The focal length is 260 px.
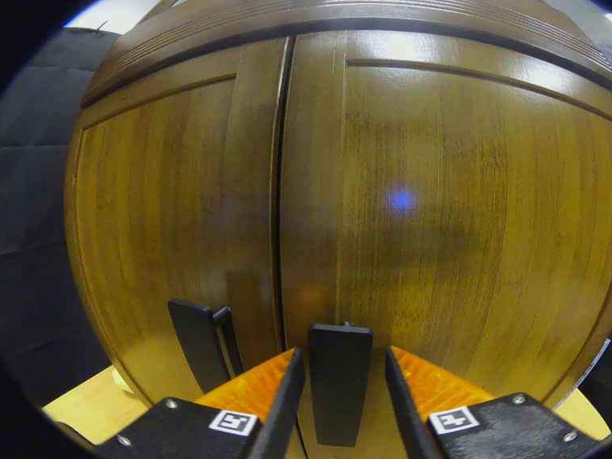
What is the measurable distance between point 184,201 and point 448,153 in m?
0.159

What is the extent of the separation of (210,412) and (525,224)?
176mm

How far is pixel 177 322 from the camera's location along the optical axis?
12.4cm

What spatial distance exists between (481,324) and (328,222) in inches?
4.49

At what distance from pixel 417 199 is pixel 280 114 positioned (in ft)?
0.298

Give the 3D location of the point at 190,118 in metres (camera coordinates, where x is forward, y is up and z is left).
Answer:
(0.147, 0.085, 0.081)

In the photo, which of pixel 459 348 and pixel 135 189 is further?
pixel 135 189

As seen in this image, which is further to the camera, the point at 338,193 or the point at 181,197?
the point at 181,197

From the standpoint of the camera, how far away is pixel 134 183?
0.167 m

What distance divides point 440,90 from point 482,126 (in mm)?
32

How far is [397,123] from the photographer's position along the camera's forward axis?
11.5 cm

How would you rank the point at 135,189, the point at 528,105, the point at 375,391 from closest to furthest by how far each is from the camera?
the point at 528,105, the point at 375,391, the point at 135,189

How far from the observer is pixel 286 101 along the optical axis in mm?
128

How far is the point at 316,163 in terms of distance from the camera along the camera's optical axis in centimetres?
12.7

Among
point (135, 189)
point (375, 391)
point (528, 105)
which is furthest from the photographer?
point (135, 189)

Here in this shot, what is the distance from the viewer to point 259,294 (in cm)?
14.5

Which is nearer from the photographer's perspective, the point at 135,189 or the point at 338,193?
the point at 338,193

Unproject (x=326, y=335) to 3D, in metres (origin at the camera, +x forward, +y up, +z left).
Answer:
(0.113, -0.057, -0.008)

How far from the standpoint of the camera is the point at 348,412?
4.62 inches

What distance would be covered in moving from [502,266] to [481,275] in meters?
0.014

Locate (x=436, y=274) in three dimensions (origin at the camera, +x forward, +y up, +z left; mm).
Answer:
(119, -26, -67)

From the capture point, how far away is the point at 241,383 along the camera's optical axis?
0.307 feet

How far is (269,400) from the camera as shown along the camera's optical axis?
8.1 cm
